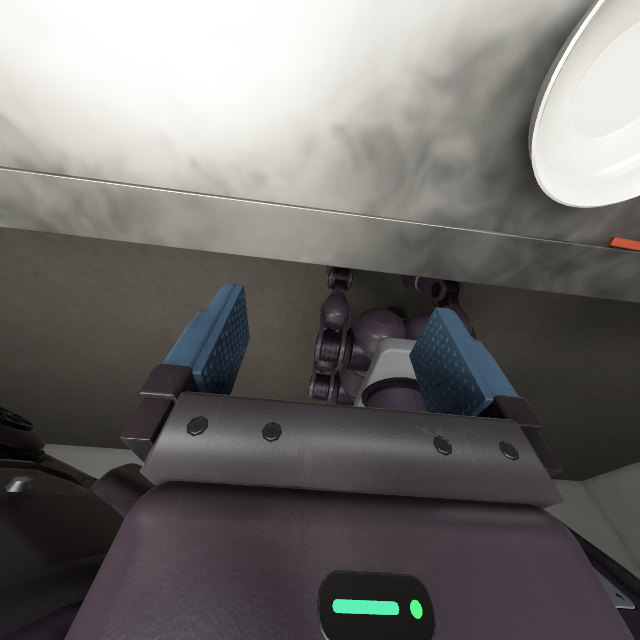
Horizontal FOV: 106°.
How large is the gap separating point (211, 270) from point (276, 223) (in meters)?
0.984

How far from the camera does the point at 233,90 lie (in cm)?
21.1

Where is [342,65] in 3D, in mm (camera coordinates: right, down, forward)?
(19, -211, 199)

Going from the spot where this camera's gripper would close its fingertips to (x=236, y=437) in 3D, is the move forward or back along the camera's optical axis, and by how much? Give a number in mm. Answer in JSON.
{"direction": "back", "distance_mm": 74}

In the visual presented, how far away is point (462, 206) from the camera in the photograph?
0.270m

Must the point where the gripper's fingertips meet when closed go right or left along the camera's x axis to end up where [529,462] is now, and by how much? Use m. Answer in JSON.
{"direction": "right", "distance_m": 0.044}

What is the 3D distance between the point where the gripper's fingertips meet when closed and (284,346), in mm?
1393

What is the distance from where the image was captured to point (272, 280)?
1.172 meters

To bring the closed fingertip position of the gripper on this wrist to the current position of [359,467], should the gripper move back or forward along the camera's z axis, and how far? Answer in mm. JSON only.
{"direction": "back", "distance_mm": 76}

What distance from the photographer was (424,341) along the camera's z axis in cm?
12.7

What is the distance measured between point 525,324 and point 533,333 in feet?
0.351

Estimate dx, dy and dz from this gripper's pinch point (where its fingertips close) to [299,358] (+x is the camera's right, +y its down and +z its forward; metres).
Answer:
(-0.142, 0.249, 1.440)

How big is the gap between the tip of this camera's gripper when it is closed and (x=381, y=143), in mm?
208

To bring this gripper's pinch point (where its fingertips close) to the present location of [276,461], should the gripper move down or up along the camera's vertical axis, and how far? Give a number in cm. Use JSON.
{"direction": "down", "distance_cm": 3.0}

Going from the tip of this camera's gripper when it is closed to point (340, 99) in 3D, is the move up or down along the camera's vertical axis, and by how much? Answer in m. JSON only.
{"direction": "up", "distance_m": 0.197}

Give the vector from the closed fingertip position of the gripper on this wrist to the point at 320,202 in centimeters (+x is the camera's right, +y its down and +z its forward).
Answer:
(-0.8, -13.4, 14.0)

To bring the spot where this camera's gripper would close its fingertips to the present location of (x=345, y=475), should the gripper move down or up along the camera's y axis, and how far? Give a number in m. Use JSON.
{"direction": "down", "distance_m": 0.032}

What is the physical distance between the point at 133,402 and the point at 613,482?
517.1 cm

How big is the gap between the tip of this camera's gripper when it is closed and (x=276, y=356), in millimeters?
1481

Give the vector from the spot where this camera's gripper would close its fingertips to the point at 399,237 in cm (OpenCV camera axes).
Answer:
(8.7, -10.2, 16.0)
